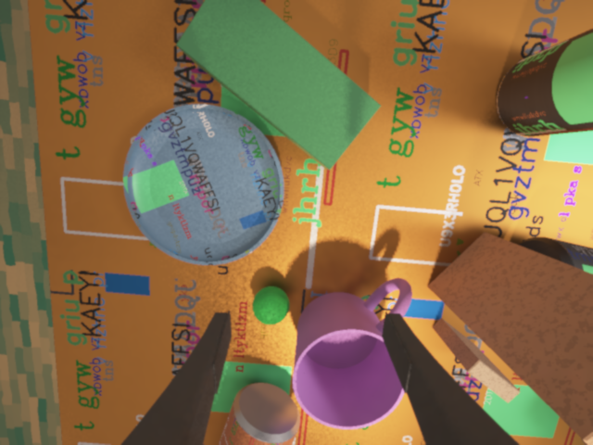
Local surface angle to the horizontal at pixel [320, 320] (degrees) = 87
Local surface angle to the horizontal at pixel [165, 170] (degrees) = 0
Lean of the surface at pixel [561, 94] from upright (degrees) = 0
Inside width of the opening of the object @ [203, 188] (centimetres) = 13.4
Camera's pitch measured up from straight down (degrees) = 12
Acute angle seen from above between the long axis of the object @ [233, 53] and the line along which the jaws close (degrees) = 37
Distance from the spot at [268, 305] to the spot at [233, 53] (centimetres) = 20.1
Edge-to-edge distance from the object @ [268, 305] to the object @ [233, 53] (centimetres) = 11.8
